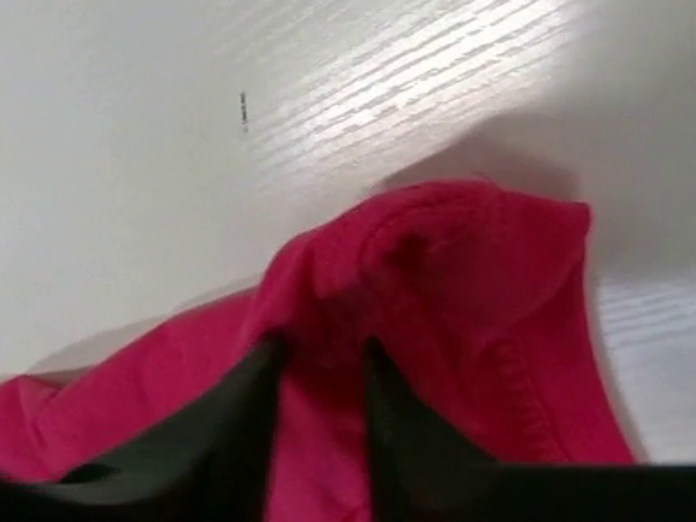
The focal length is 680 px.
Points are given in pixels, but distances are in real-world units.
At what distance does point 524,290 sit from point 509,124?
3.4 centimetres

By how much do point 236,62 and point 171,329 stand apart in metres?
0.087

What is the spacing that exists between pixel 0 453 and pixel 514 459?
22.1 centimetres

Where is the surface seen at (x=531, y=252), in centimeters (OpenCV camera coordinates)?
(3.6, -0.2, 13.5)

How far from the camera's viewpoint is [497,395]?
15.3cm

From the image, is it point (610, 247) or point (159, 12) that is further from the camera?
point (159, 12)

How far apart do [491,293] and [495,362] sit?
19mm

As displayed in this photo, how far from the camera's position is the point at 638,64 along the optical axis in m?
0.122

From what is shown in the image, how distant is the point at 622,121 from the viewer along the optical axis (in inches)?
5.04

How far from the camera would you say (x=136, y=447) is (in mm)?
88

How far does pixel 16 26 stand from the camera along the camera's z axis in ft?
0.633

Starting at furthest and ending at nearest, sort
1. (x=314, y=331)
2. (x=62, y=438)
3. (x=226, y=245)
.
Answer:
(x=62, y=438)
(x=226, y=245)
(x=314, y=331)

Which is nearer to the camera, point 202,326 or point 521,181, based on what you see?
point 521,181

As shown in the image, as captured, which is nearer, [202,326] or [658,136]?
[658,136]

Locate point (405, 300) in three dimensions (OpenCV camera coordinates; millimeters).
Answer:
(12, 8, 143)

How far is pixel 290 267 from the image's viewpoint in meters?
0.151

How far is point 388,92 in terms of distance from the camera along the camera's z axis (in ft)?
0.486

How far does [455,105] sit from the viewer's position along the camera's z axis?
14.2cm

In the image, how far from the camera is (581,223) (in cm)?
13.4

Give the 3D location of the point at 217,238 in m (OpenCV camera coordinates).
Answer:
(-0.037, -0.006, 0.192)

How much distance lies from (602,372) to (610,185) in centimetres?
4.5

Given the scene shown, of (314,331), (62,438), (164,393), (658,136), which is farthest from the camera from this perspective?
(62,438)

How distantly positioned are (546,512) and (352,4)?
0.423 ft
